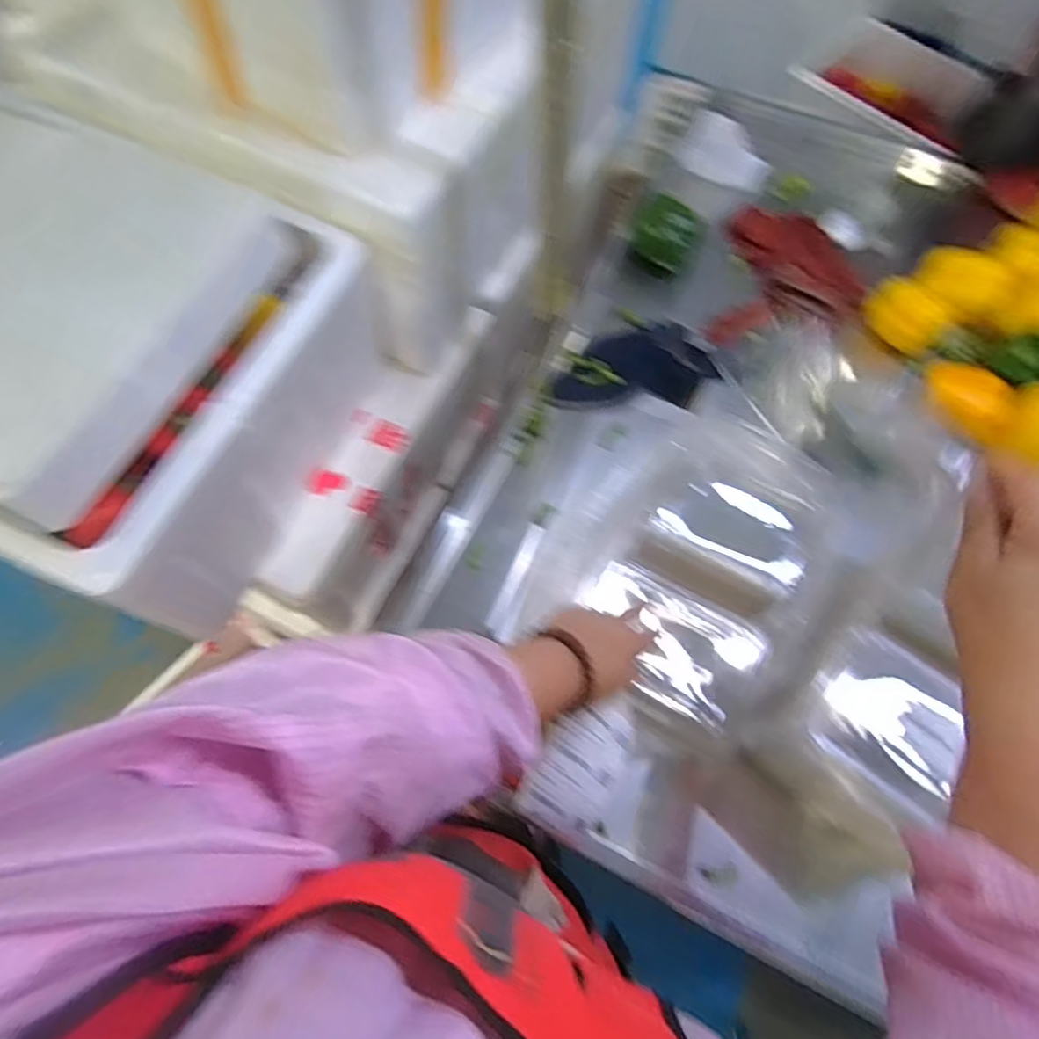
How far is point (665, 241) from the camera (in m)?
0.795
